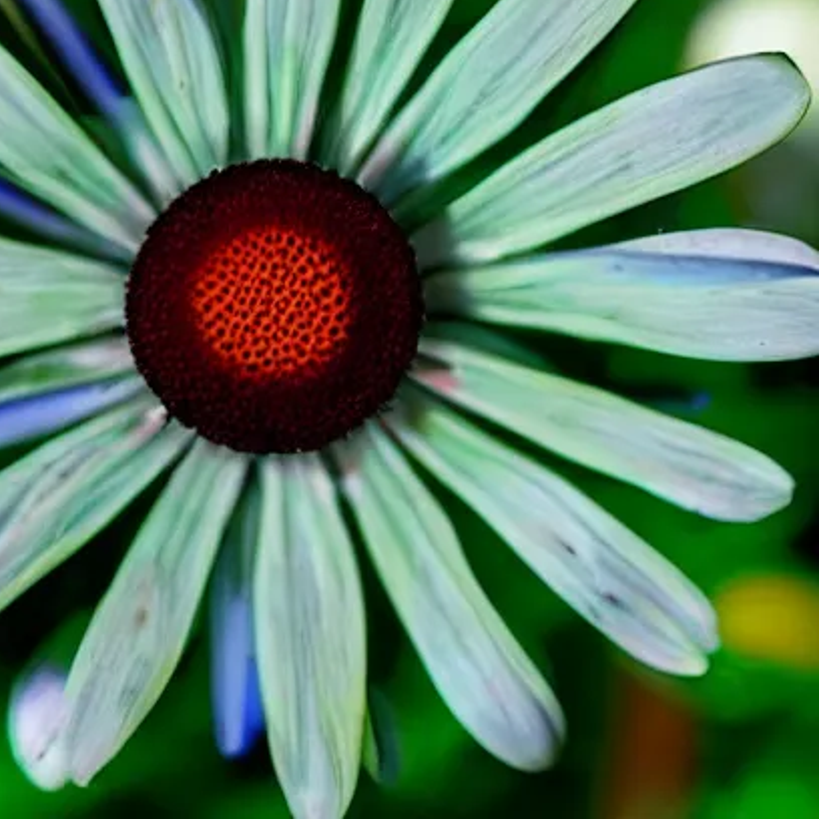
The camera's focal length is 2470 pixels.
The distance from the camera to the textured disc florets at (274, 308) is 163 mm.
The vector from the blue-tinted petal at (235, 641) to the textured disc florets at (274, 308) has a length of 25 mm.
The depth of the blue-tinted petal at (235, 641) is 173 mm.
Along the camera's viewing axis, the pale green petal at (609, 430) is 167 mm out.
The point at (717, 111) has a depth from the camera of 160 mm.
